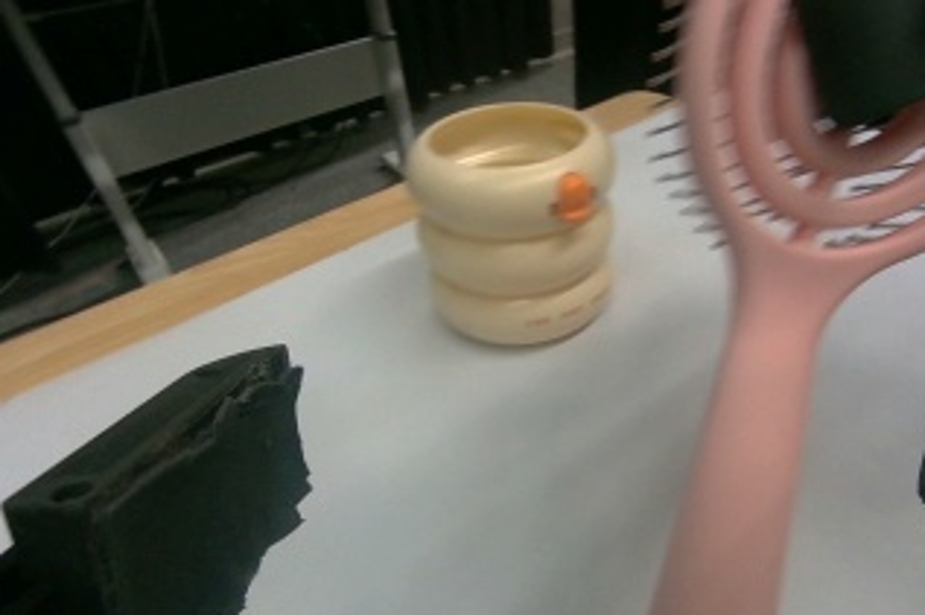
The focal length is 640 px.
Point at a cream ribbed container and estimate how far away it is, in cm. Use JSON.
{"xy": [506, 240], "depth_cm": 29.4}
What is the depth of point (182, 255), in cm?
162.7
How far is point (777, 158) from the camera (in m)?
0.124
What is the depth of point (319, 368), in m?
0.333
